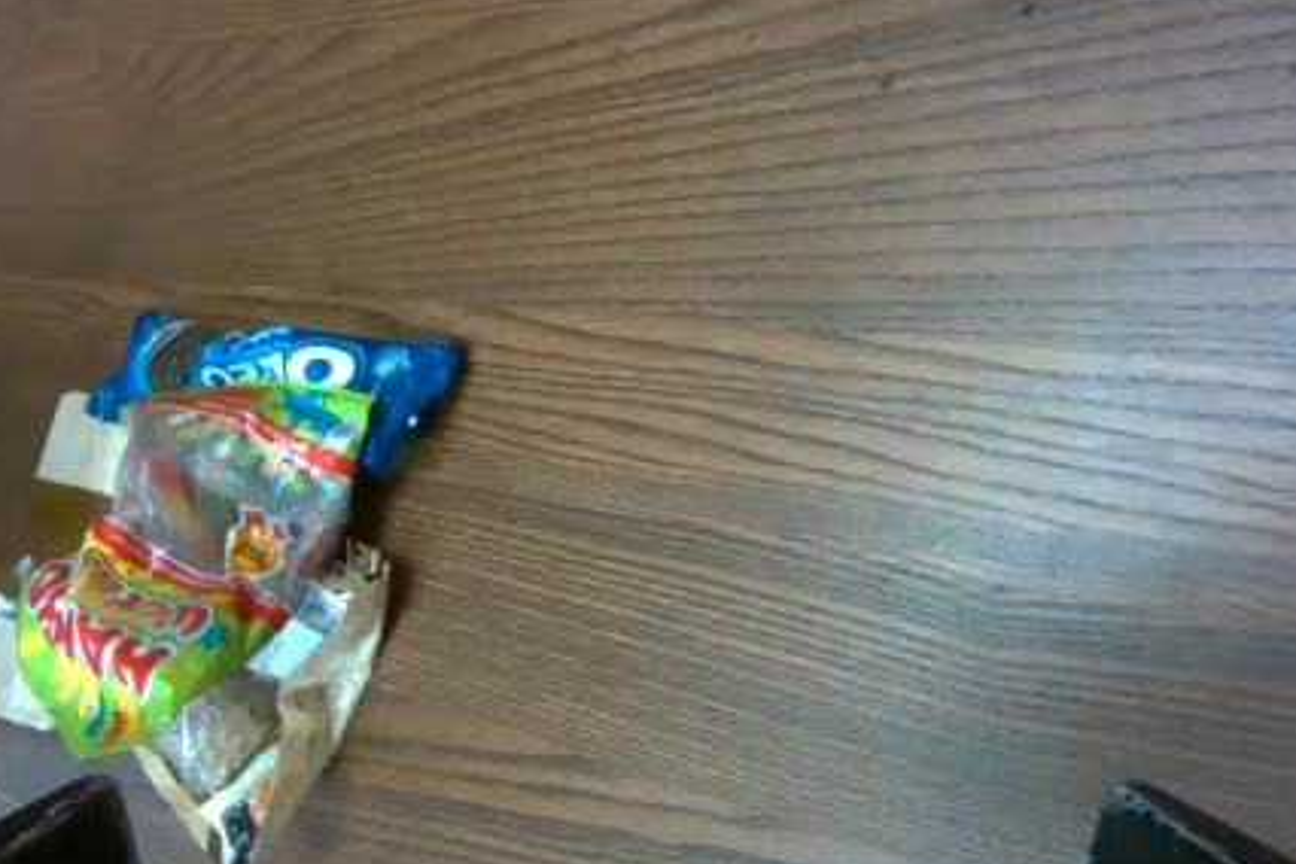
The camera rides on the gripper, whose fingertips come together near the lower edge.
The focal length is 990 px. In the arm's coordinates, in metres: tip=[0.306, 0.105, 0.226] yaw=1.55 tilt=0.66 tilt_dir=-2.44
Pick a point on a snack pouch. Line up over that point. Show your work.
Snack pouch: at (150, 613)
Where the gripper would land: (960, 620)
Gap right in the picture ≈ -0.273 m
Gap up in the picture ≈ -0.005 m
Picture right, in the arm's axes = (cos(yaw), sin(yaw)) = (cos(1.55), sin(1.55)) = (0.021, 1.000)
Picture up, in the arm's axes = (-sin(yaw), cos(yaw)) = (-1.000, 0.021)
Move = gap right × picture right + gap up × picture up = -0.273 × (0.021, 1.000) + (-0.005) × (-1.000, 0.021) = (-0.001, -0.273) m
Target = tip + move = (0.306, 0.105) + (-0.001, -0.273) = (0.305, -0.168) m
Length of the move = √((-0.001)² + (-0.273)²) = 0.273 m
Already lined up (within 0.02 m)? 0.273 ≥ 0.02, so no
